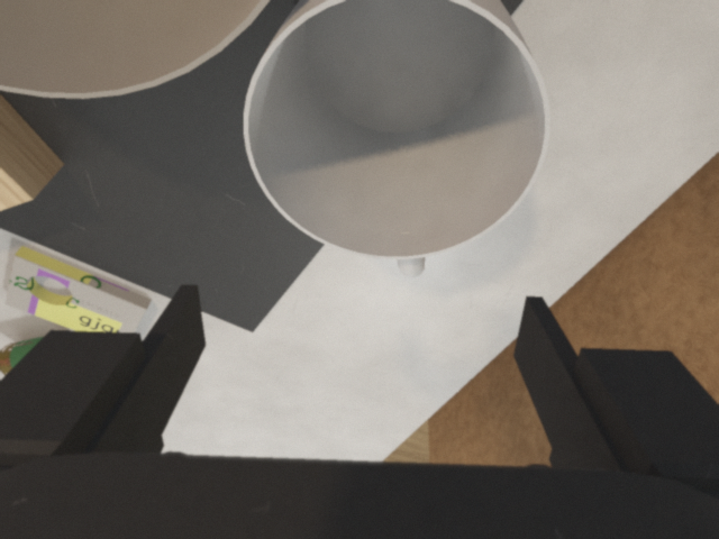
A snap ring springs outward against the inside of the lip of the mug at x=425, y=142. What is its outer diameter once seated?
8.0 cm.
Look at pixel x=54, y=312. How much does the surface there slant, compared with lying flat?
0 degrees.
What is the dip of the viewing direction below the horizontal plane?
45 degrees.
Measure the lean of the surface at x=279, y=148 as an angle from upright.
3 degrees.
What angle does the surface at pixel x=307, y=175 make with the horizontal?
87 degrees.
